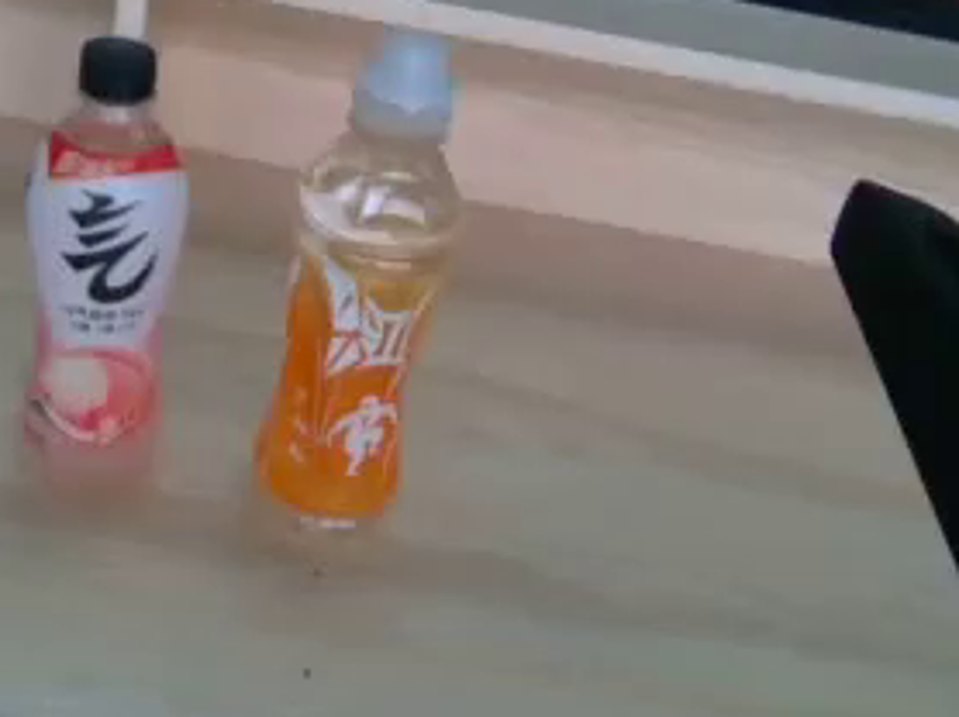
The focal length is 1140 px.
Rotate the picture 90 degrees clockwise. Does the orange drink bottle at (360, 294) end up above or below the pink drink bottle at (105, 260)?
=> below
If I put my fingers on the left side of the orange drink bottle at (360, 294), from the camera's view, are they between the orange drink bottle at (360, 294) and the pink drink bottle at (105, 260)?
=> yes
